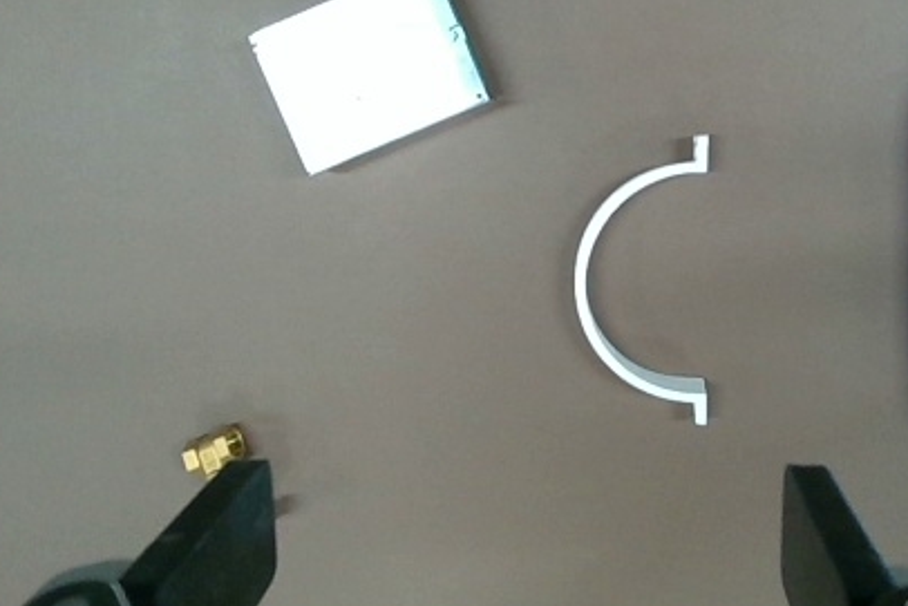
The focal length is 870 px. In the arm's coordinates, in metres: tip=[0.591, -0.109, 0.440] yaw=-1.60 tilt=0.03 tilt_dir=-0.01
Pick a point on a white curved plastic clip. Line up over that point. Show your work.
White curved plastic clip: pixel (676, 387)
Going straight down, the gripper lands at: (569, 235)
Offset right in the picture ≈ 0.072 m
Offset up in the picture ≈ -0.106 m
Picture right, in the arm's axes = (cos(yaw), sin(yaw)) = (cos(-1.60), sin(-1.60)) = (-0.029, -1.000)
Picture up, in the arm's axes = (-sin(yaw), cos(yaw)) = (1.000, -0.029)
Move = offset right × picture right + offset up × picture up = 0.072 × (-0.029, -1.000) + (-0.106) × (1.000, -0.029) = (-0.108, -0.069) m
New position = tip + move = (0.591, -0.109) + (-0.108, -0.069) = (0.483, -0.178) m
Distance to move = √((-0.108)² + (-0.069)²) = 0.128 m
Lined up to begin with (within 0.02 m)? 0.128 ≥ 0.02, so no
